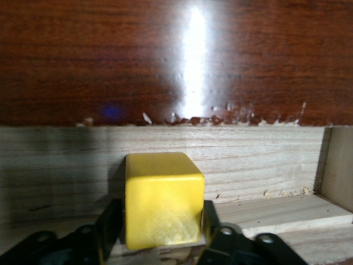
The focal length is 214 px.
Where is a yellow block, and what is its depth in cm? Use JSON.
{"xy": [162, 199], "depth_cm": 13.2}
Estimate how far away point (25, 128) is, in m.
0.15
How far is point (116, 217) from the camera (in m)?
0.14
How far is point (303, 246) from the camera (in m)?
0.16
